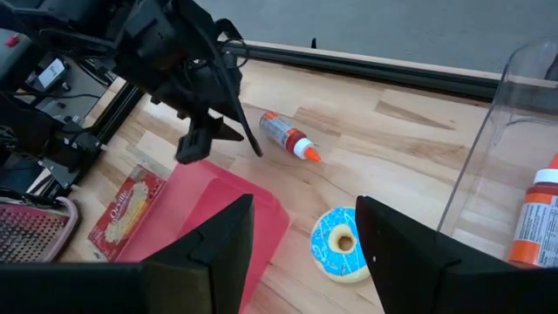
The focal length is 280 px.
- Camera-to-spot at x=64, y=80 range? Roughly is fine.
- 323 cm
- Which one is less deep in the scene, the spot at x=516, y=232 or the spot at x=456, y=87?
- the spot at x=516, y=232
- Compare the depth of the spot at x=192, y=71 and the spot at x=221, y=252. Which is farther?
- the spot at x=192, y=71
- Report the depth value at the spot at x=186, y=157. Roughly is fine.
- 35 cm
- need distance the spot at x=456, y=87 to the spot at x=64, y=80
Roughly is fine.
- 404 cm
- how far away is the spot at x=451, y=187 from the camera in this shot
Roughly is fine.
- 32 cm
- I'd like to know the distance between the spot at x=516, y=232 and the spot at x=192, y=71. Roughly is fine.
- 37 cm
